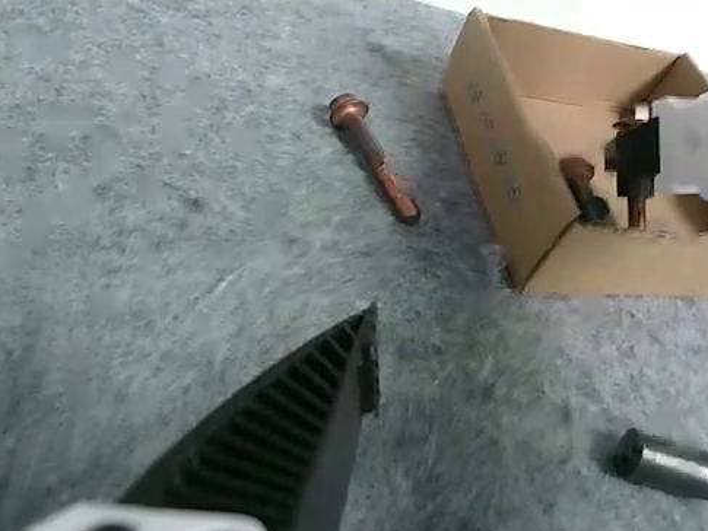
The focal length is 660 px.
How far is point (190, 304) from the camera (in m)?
0.23
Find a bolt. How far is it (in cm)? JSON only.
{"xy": [375, 156], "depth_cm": 30.6}
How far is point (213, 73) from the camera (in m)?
0.32
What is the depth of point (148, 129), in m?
0.28
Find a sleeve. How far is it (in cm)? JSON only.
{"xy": [667, 461], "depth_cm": 23.1}
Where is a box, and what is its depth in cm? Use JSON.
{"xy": [514, 156], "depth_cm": 29.3}
